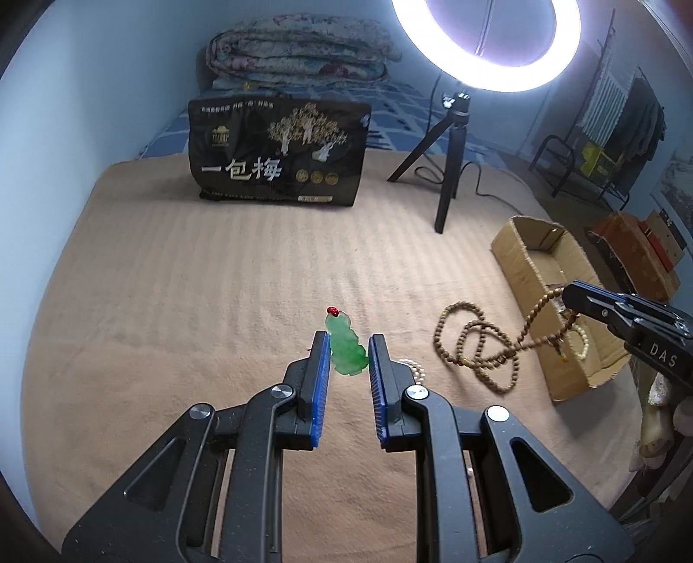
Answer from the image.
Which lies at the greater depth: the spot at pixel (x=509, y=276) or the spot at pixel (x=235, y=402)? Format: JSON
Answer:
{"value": "spot at pixel (x=509, y=276)"}
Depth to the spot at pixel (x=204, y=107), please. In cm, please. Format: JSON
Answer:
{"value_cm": 24.8}
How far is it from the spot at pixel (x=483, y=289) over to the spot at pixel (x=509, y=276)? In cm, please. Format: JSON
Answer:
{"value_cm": 5.1}
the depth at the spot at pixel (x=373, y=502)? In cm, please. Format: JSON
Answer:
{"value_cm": 15.7}
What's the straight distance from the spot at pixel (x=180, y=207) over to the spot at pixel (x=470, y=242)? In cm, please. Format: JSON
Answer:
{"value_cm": 42.9}
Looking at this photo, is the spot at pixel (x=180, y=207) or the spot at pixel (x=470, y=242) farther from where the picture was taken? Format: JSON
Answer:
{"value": "spot at pixel (x=470, y=242)"}
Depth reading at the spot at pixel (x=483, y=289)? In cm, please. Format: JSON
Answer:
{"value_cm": 31.4}
